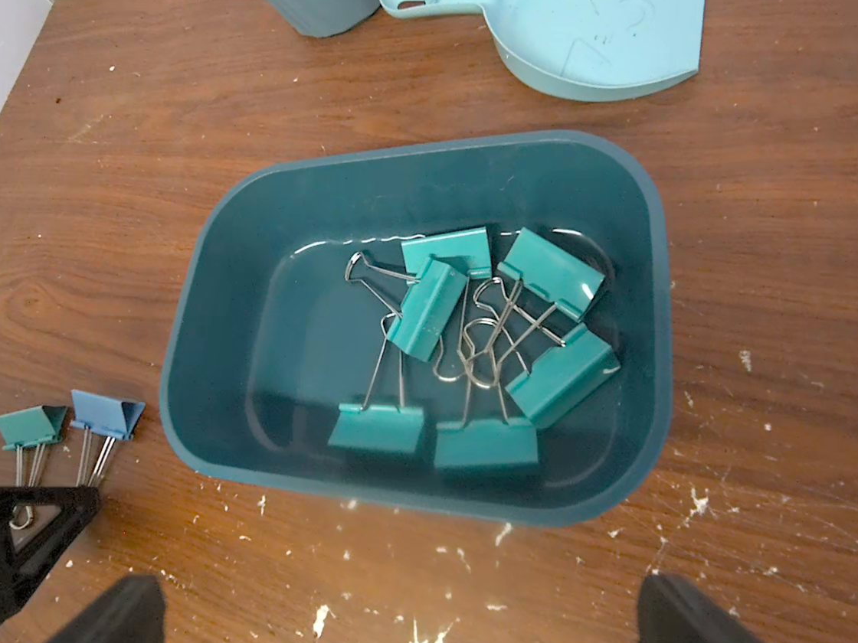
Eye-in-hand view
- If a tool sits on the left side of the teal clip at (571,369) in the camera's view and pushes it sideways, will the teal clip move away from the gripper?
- yes
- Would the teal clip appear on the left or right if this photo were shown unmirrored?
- right
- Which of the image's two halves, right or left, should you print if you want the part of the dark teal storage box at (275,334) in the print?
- left
